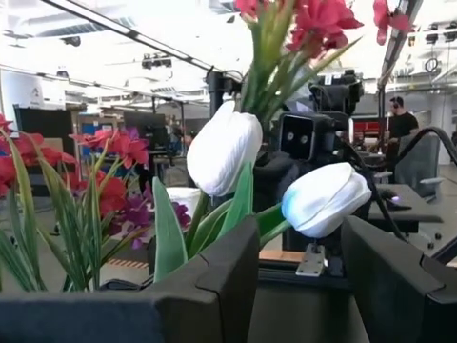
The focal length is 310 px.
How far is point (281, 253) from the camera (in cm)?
76.8
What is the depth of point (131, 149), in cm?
33.1
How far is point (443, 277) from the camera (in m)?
0.062
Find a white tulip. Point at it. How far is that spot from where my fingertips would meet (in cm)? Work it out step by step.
Where the fingertips would meet: pixel (302, 228), depth ≈ 11.0 cm
White tulip: pixel (329, 191), depth ≈ 15.4 cm
Forward = object depth − fingertip depth = 15.4 − 11.0 = 4.4 cm
Right of the fingertips ≈ 1.8 cm
Down from the fingertips ≈ -1.0 cm
Straight-line distance = √(forward² + right² + down²) = √(4.4² + 1.8² + (-1.0)²) = 4.9 cm
